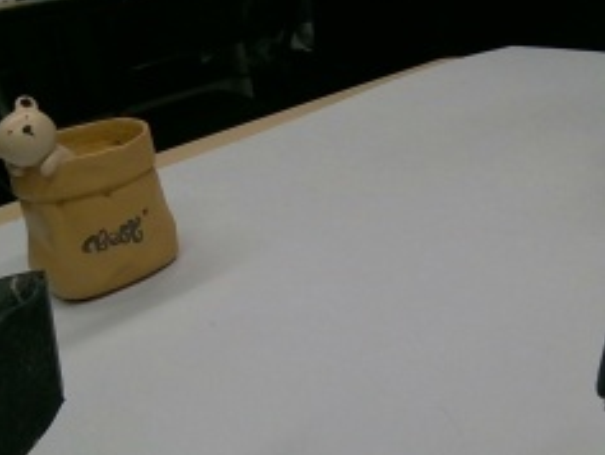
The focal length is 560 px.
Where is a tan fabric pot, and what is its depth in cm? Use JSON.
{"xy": [98, 213], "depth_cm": 28.4}
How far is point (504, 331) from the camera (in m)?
0.24
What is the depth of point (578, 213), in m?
0.32
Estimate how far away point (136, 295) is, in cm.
30.3
